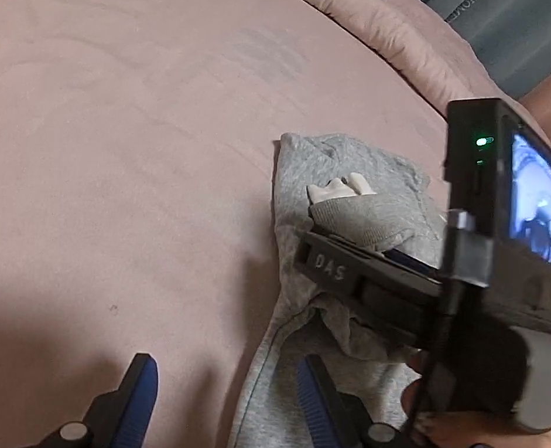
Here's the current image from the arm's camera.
3D dist pixel (449, 24) to pixel (352, 265) (cm): 136.4
nearer the camera, pixel (43, 252) or pixel (262, 202): pixel (43, 252)
pixel (194, 320) distance from pixel (239, 91) (cm): 20.2
pixel (449, 24) vs pixel (28, 14) farther: pixel (449, 24)
measured depth of pixel (194, 320) (cm): 17.0
pixel (352, 265) depth from viewpoint (cm): 13.2
straight-line distance pixel (28, 14) to pixel (262, 202) (cm): 25.8
pixel (239, 91) camera distance (cm): 29.2
